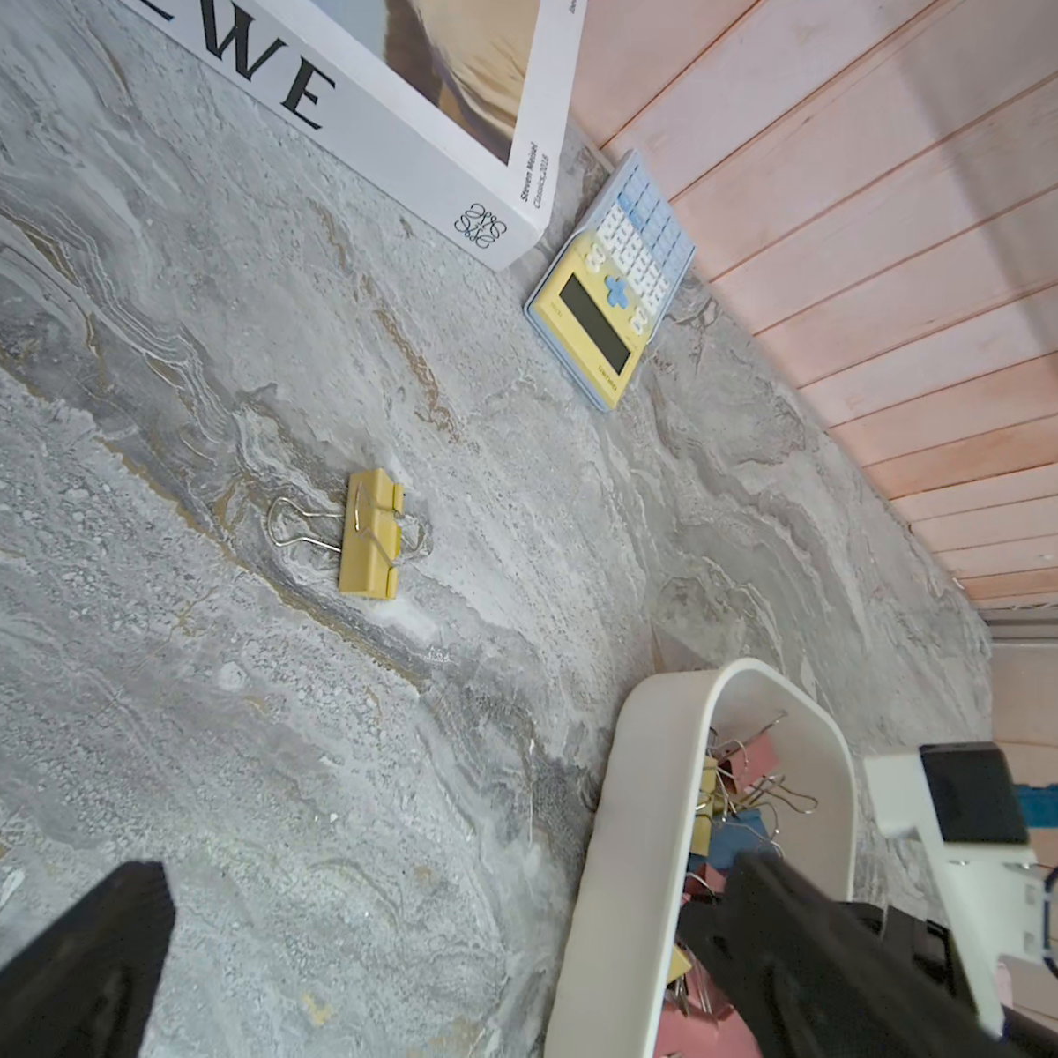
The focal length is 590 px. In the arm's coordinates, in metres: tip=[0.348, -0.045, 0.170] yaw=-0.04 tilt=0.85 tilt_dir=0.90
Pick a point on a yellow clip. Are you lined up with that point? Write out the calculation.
Yellow clip: pixel (376, 494)
Going straight down, the gripper lands at: (216, 755)
Offset right in the image ≈ 0.053 m
Offset up in the image ≈ 0.096 m
Image right, in the arm's axes = (cos(yaw), sin(yaw)) = (cos(-0.04), sin(-0.04)) = (0.999, -0.040)
Image up, in the arm's axes = (-sin(yaw), cos(yaw)) = (0.040, 0.999)
Move = offset right × image right + offset up × image up = 0.053 × (0.999, -0.040) + 0.096 × (0.040, 0.999) = (0.057, 0.094) m
Target = tip + move = (0.348, -0.045) + (0.057, 0.094) = (0.405, 0.049) m
Length of the move = √(0.057² + 0.094²) = 0.110 m
Lined up (within 0.02 m)? 0.110 ≥ 0.02, so no
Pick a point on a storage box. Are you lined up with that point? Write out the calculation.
Storage box: pixel (429, 90)
Going straight down, the gripper lands at: (216, 755)
Offset right in the image ≈ 0.062 m
Offset up in the image ≈ 0.265 m
Image right, in the arm's axes = (cos(yaw), sin(yaw)) = (cos(-0.04), sin(-0.04)) = (0.999, -0.040)
Image up, in the arm's axes = (-sin(yaw), cos(yaw)) = (0.040, 0.999)
Move = offset right × image right + offset up × image up = 0.062 × (0.999, -0.040) + 0.265 × (0.040, 0.999) = (0.073, 0.262) m
Target = tip + move = (0.348, -0.045) + (0.073, 0.262) = (0.421, 0.217) m
Length of the move = √(0.073² + 0.262²) = 0.272 m
Lined up (within 0.02 m)? 0.272 ≥ 0.02, so no
